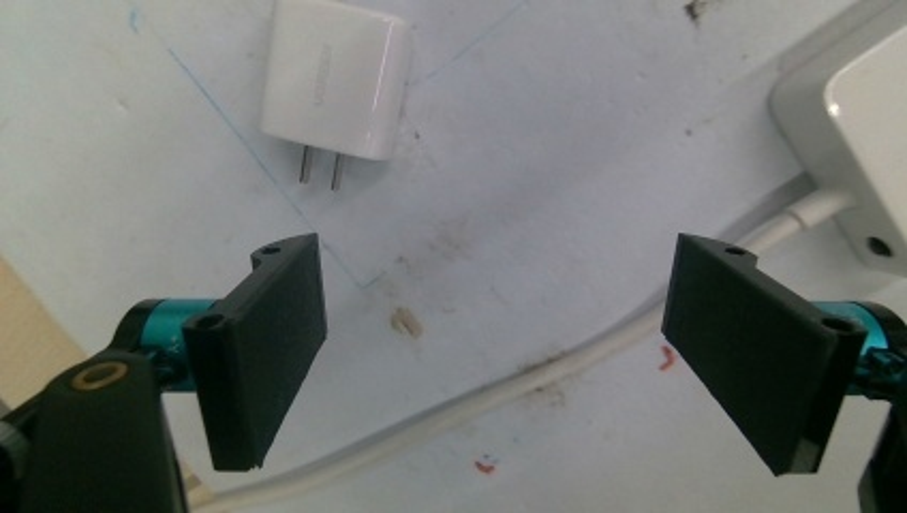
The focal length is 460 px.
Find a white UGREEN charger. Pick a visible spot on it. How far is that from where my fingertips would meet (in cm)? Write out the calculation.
Where the fingertips would meet: pixel (495, 282), depth ~ 11.2 cm
White UGREEN charger: pixel (341, 45), depth ~ 15.4 cm
Ahead = object depth - fingertip depth = 15.4 - 11.2 = 4.2 cm
Right of the fingertips ~ -4.7 cm
Down from the fingertips ~ -7.7 cm
Distance = sqrt(ahead**2 + right**2 + down**2) = sqrt(4.2**2 + (-4.7)**2 + (-7.7)**2) = 10.0 cm
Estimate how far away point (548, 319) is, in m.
0.196
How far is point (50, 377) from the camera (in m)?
0.230
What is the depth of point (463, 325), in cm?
20.0
